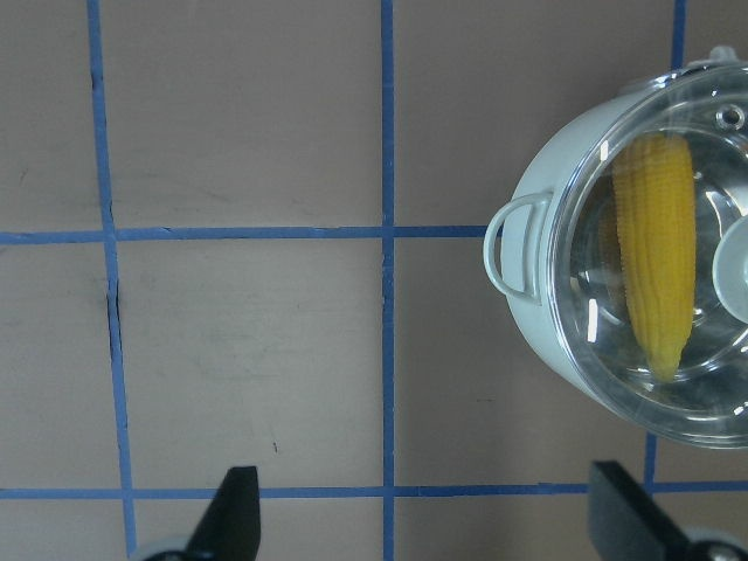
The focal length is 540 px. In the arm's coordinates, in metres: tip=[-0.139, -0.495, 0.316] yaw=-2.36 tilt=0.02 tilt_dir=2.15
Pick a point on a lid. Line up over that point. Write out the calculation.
Lid: at (648, 268)
Where the gripper would land: (392, 304)
Offset right in the picture ≈ 0.180 m
Offset up in the picture ≈ 0.038 m
Picture right, in the arm's axes = (cos(yaw), sin(yaw)) = (cos(-2.36), sin(-2.36)) = (-0.710, -0.704)
Picture up, in the arm's axes = (-sin(yaw), cos(yaw)) = (0.704, -0.710)
Move = offset right * picture right + offset up * picture up = 0.180 * (-0.710, -0.704) + 0.038 * (0.704, -0.710) = (-0.101, -0.154) m
New position = tip + move = (-0.139, -0.495) + (-0.101, -0.154) = (-0.240, -0.649) m
Length of the move = sqrt((-0.101)^2 + (-0.154)^2) = 0.184 m
Lined up already (within 0.02 m)? 0.184 >= 0.02, so no
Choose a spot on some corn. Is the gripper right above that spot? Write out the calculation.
Corn: at (652, 172)
Where the gripper would land: (392, 304)
Offset right in the picture ≈ 0.176 m
Offset up in the picture ≈ 0.105 m
Picture right, in the arm's axes = (cos(yaw), sin(yaw)) = (cos(-2.36), sin(-2.36)) = (-0.710, -0.704)
Picture up, in the arm's axes = (-sin(yaw), cos(yaw)) = (0.704, -0.710)
Move = offset right * picture right + offset up * picture up = 0.176 * (-0.710, -0.704) + 0.105 * (0.704, -0.710) = (-0.051, -0.198) m
New position = tip + move = (-0.139, -0.495) + (-0.051, -0.198) = (-0.190, -0.693) m
Length of the move = sqrt((-0.051)^2 + (-0.198)^2) = 0.204 m
Lined up (within 0.02 m)? 0.204 >= 0.02, so no
